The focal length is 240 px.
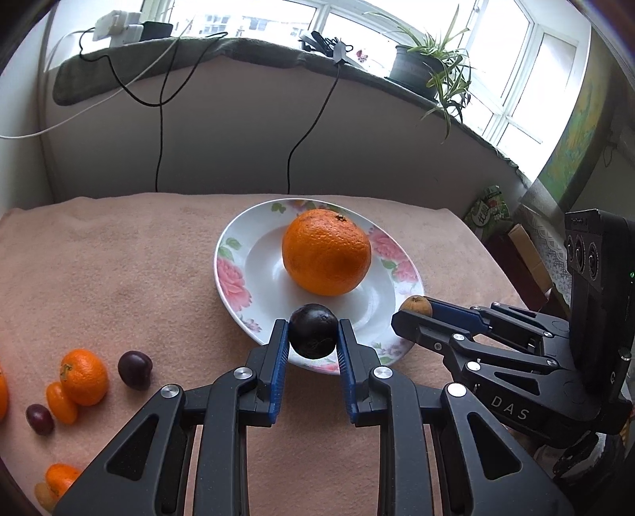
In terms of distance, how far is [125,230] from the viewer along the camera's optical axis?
0.19 meters

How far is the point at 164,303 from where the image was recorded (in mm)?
159

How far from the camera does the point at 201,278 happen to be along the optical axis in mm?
186

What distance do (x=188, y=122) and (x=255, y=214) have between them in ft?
0.78

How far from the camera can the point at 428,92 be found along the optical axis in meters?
0.41

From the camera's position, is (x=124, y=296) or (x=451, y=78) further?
(x=451, y=78)

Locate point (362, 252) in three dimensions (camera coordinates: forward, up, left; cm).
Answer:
(18.1, 0.9, -3.8)

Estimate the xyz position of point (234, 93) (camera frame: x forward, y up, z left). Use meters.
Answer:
(0.290, 0.259, 0.118)

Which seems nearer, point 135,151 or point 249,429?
point 249,429

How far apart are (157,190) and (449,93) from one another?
54.4cm

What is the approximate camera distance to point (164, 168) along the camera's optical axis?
33.1cm

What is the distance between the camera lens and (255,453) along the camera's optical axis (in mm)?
111

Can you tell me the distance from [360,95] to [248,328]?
16.56 inches

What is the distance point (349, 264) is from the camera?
17.7 centimetres

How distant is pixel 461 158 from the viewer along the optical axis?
0.54m

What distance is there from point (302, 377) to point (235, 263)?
97 millimetres

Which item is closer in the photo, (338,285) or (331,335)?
(331,335)

